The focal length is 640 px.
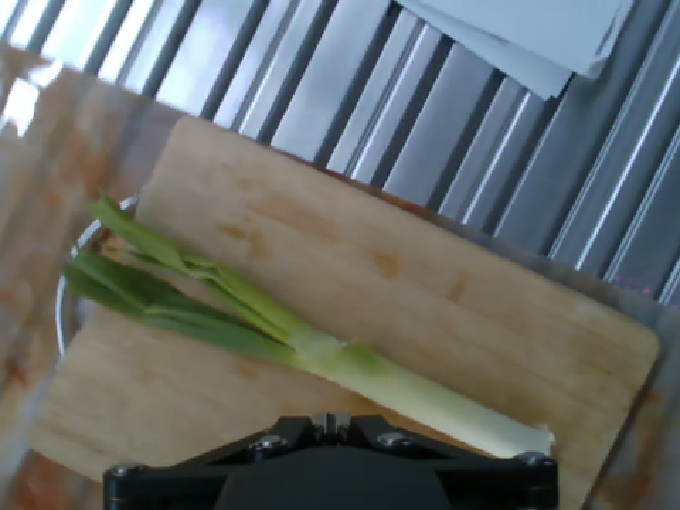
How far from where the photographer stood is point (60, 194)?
418mm

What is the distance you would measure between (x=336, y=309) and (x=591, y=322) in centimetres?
16.1

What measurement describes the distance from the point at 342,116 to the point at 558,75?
14.4 cm

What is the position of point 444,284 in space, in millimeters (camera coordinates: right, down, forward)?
(66, 18, 403)

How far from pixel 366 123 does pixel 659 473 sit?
0.301 meters

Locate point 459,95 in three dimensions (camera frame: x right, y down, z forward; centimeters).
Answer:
(7.9, -10.5, 42.1)

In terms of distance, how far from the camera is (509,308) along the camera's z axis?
0.403 meters

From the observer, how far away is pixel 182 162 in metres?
0.400

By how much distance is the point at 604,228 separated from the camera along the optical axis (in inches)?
16.64

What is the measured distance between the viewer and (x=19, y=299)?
1.370 ft

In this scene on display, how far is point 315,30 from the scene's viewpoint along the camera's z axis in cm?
42.1

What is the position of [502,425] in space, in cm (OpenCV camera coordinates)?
(9.8, 10.4, 38.9)

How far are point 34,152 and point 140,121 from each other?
71mm

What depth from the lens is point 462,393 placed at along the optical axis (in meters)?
0.405

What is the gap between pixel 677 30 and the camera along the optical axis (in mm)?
421

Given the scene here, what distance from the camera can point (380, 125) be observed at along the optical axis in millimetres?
421

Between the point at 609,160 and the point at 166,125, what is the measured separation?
11.50 inches

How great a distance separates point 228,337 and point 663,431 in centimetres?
29.1
